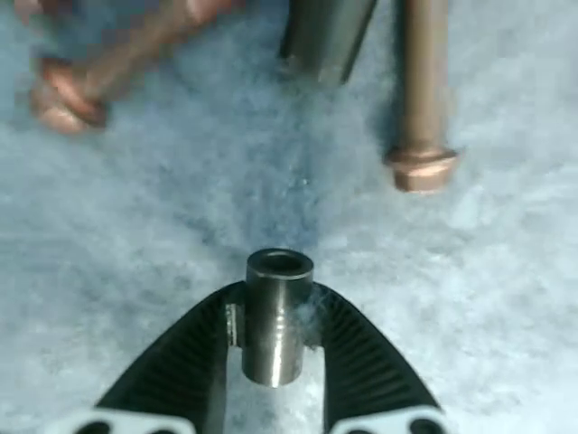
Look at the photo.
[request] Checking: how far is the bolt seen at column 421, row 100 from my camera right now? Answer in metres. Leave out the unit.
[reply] 0.102
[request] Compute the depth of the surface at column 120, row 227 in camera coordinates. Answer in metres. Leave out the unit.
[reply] 0.129
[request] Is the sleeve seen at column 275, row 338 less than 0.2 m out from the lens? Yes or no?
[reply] Yes
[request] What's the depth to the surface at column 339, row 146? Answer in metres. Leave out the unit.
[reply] 0.117
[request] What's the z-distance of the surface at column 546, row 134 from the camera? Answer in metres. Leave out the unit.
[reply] 0.114
